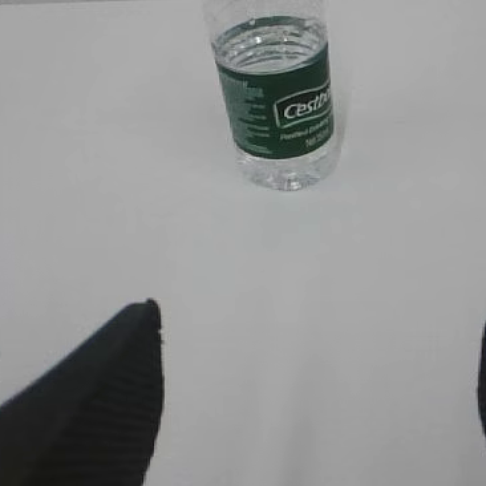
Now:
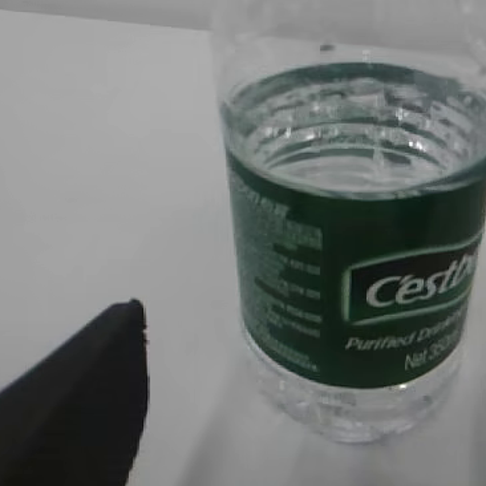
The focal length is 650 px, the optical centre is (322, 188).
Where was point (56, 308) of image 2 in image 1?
[136, 164]
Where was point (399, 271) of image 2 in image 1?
[295, 101]
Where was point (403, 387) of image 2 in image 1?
[308, 155]
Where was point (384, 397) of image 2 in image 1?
[302, 161]
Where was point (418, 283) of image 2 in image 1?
[304, 106]
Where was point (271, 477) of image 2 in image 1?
[259, 206]
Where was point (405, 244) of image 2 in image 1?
[295, 90]
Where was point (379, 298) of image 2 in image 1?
[289, 114]
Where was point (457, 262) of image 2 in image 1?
[318, 95]
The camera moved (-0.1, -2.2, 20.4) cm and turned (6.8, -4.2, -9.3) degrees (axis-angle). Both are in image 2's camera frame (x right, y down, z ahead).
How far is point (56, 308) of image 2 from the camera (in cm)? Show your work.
Same point in image 1: (136, 164)
Lens distortion: small
Without the rotation = (136, 164) rotated by (-6.8, 4.2, 9.3) degrees = (186, 215)
Parallax in x = 186 - 56 = 130 px
Pixels from centre = 186 - 322 = -136 px
Depth = (focal length * move right - pixels from centre * move ahead) / parallax = (650 * (-0.1) - (-136) * 20.4) / 130 = (-65 - (-2774.4)) / 130 = 2709.4 / 130 = 20.8 cm
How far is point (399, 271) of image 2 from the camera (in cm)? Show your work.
Same point in image 1: (295, 101)
Lens distortion: small
Without the rotation = (295, 101) rotated by (-6.8, 4.2, 9.3) degrees = (351, 179)
Parallax in y = 179 - 271 = -92 px
Pixels from centre = 179 - 188 = -9 px
Depth = (focal length * move down - pixels from centre * move ahead) / parallax = (650 * (-2.2) - (-9) * 20.4) / (-92) = (-1430 - (-183.6)) / (-92) = -1246.4 / (-92) = 13.5 cm
